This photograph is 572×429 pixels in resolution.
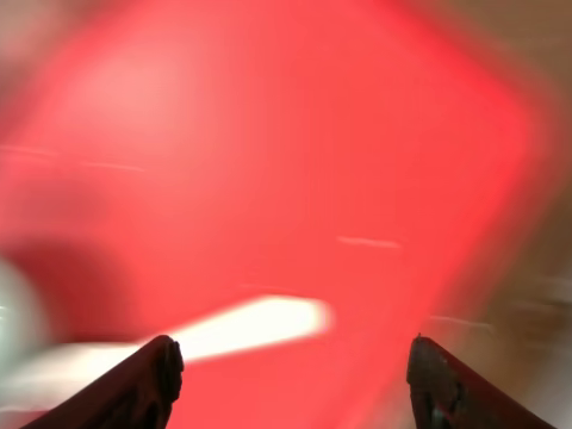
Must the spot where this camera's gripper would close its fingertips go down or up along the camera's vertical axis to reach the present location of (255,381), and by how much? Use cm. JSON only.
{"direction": "down", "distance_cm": 6.6}

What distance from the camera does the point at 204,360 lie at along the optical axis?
9.17 inches

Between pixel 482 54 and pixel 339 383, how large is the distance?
23.9 centimetres

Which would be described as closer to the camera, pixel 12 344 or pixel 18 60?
pixel 12 344

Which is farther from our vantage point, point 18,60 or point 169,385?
point 18,60

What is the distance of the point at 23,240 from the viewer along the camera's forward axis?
0.24 metres

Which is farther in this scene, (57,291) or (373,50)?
(373,50)

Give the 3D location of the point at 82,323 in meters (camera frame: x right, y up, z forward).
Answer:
(-0.122, -0.065, 0.233)

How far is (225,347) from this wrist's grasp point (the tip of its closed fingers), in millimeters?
149

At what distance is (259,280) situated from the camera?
24.1cm

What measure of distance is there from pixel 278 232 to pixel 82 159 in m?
0.13

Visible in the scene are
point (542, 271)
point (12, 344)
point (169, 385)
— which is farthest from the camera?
point (542, 271)

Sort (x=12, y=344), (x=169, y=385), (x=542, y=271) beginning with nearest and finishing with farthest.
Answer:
(x=169, y=385) < (x=12, y=344) < (x=542, y=271)

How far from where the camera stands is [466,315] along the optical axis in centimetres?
24.6

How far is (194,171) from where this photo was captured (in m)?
0.25

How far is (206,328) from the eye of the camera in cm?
23.5

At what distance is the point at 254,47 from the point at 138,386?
0.795 feet

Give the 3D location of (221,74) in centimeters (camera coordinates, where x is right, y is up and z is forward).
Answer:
(-4.4, 9.5, 26.1)

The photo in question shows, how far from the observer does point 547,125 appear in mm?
268

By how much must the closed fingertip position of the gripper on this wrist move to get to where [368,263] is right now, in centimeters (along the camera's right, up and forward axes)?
(5.2, 0.3, 15.1)

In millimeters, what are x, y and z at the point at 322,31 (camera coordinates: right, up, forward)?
(26, 128, 269)

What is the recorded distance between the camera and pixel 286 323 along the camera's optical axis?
0.24 m

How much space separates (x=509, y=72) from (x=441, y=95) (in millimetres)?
49

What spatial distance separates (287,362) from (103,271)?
0.13 metres

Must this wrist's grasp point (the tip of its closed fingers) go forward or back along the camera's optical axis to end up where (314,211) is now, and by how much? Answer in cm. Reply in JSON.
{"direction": "forward", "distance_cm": 15.5}

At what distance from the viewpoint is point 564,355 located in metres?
0.24

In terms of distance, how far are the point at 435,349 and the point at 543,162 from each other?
0.790ft
